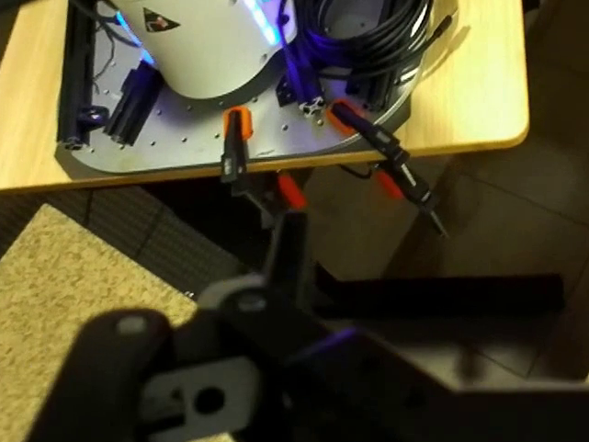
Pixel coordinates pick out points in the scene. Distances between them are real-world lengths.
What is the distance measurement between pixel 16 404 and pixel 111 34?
1.436 ft

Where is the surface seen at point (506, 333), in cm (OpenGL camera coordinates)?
(44.9, -23.8, -139.6)

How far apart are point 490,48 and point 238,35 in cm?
25.8

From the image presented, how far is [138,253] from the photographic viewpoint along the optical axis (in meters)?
1.813

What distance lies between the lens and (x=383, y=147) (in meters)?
0.629

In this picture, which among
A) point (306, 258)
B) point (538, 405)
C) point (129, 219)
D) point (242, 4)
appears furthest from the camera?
point (129, 219)

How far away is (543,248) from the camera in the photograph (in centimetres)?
143.9

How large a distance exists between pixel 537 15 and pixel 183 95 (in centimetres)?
125.7

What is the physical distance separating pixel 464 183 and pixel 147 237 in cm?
83.5

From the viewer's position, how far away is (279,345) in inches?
4.23

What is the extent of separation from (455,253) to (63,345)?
3.256 ft

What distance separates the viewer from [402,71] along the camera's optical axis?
67.2 cm

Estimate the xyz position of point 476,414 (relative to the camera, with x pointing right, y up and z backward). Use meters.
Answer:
(0.023, -0.024, -0.084)

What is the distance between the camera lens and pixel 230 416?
0.390 feet

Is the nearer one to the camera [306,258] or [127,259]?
[306,258]

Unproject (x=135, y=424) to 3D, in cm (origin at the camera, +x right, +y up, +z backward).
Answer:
(-2.1, -2.8, -9.7)

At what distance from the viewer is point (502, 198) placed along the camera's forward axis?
1524 mm

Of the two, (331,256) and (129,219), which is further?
(129,219)

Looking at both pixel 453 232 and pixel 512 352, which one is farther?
pixel 453 232

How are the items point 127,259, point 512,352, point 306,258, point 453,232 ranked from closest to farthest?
point 306,258, point 127,259, point 512,352, point 453,232

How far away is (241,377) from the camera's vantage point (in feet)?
0.378

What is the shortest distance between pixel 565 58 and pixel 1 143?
1302 millimetres

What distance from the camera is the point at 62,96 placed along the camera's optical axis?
2.705ft
